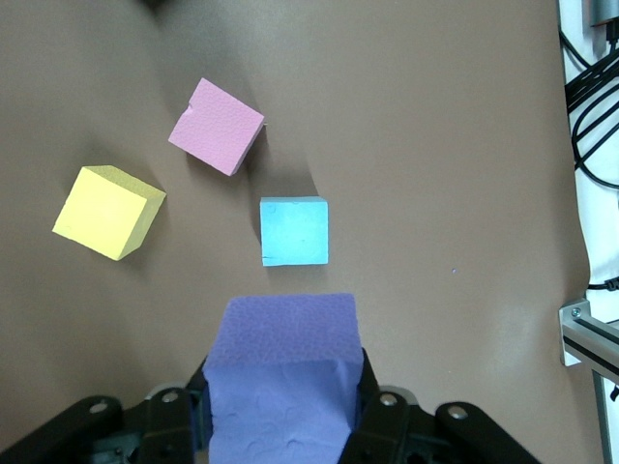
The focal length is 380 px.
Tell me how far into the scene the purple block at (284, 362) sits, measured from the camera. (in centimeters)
The range from the camera to the purple block at (284, 362) is 12.6 cm.

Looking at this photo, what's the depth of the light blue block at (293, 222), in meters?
The estimated depth of the light blue block at (293, 222) from the camera is 0.341 m.

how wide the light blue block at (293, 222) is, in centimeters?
The physical width of the light blue block at (293, 222) comes out to 6.0 cm.

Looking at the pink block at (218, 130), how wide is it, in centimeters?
Edge to edge, the pink block at (218, 130) spans 5.9 cm.

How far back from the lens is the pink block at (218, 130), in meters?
The distance from the camera to the pink block at (218, 130) is 0.318 m.

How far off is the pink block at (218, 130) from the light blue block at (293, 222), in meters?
The 3D distance between the light blue block at (293, 222) and the pink block at (218, 130) comes to 0.103 m.

